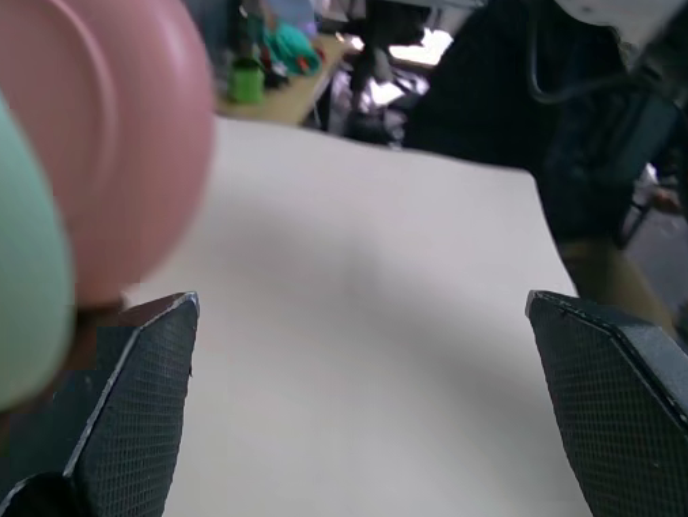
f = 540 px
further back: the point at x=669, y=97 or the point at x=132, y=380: the point at x=669, y=97
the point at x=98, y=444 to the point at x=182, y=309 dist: 3.6 cm
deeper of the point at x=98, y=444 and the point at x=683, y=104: the point at x=683, y=104
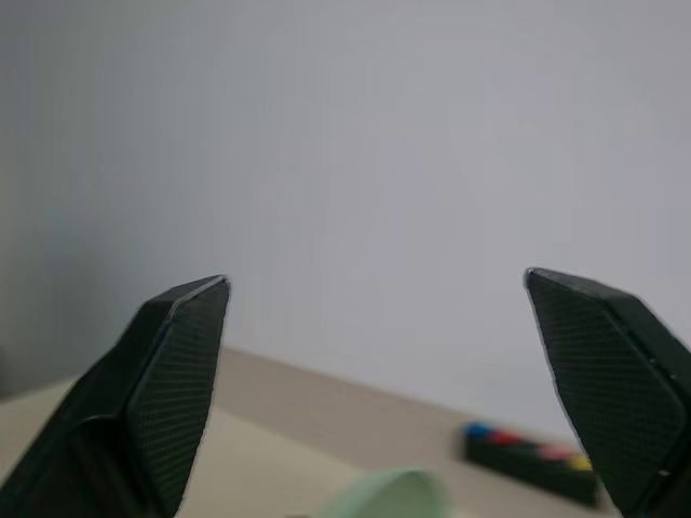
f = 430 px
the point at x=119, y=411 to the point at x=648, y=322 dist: 8.1 cm
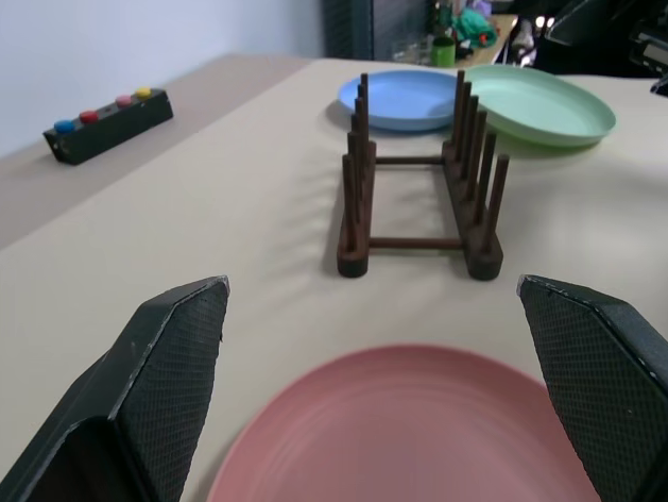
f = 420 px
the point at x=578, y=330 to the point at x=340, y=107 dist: 57.6 cm
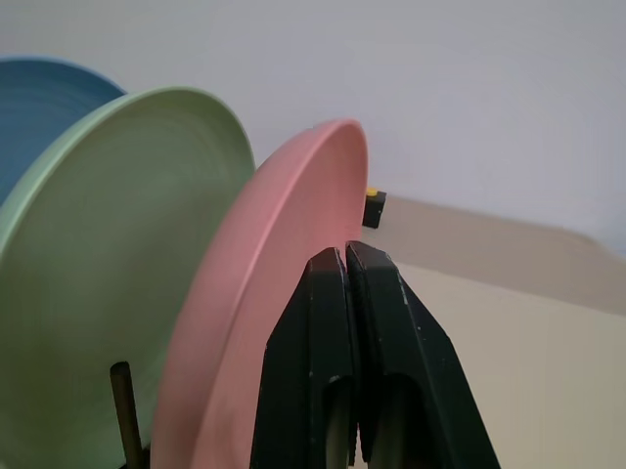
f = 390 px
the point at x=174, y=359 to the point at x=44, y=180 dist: 6.5 cm
